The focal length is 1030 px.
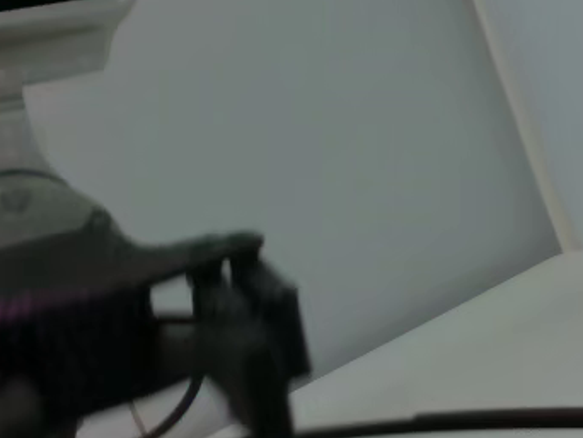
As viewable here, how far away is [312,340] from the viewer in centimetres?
74.9

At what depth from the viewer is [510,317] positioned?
0.699m

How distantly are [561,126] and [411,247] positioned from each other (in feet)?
0.454

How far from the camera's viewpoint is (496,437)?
554mm

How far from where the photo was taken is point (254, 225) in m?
0.726

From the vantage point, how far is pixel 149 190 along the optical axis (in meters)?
0.705

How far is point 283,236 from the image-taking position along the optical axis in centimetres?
73.3

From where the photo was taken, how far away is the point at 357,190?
742 mm

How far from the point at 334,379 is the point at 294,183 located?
14.1 cm

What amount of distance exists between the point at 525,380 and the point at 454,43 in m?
0.266

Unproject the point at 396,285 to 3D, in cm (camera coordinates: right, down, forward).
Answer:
(7.7, 4.9, 75.9)

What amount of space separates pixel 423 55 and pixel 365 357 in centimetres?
22.1

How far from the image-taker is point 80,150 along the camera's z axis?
690mm

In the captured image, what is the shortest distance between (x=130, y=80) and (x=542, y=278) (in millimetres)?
324

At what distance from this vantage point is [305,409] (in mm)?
689

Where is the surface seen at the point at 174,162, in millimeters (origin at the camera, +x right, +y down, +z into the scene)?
(-80, -38, 707)

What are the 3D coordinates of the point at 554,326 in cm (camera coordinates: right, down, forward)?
(17.0, 6.9, 66.0)

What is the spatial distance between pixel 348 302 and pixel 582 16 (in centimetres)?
25.9
